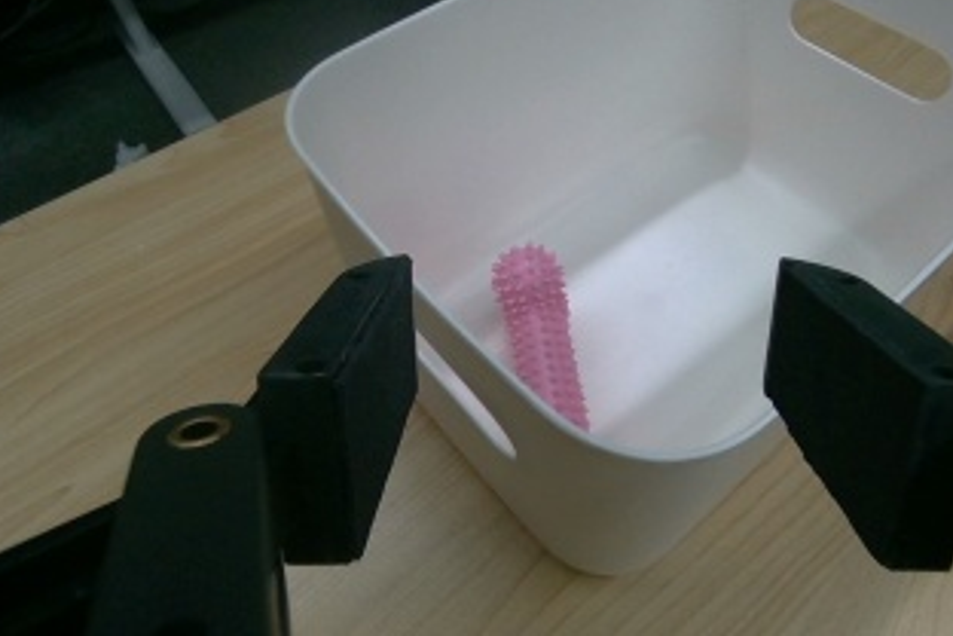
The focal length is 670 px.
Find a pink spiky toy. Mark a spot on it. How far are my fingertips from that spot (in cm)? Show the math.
Where the fingertips would meet: at (585, 313), depth ≈ 11.4 cm
Pink spiky toy: at (526, 270), depth ≈ 28.6 cm
Ahead = object depth - fingertip depth = 28.6 - 11.4 = 17.2 cm
Right of the fingertips ≈ -1.0 cm
Down from the fingertips ≈ -0.7 cm
Distance = sqrt(ahead^2 + right^2 + down^2) = sqrt(17.2^2 + (-1.0)^2 + (-0.7)^2) = 17.2 cm
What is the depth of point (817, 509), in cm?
28.1
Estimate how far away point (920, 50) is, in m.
0.48
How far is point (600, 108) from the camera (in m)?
0.35
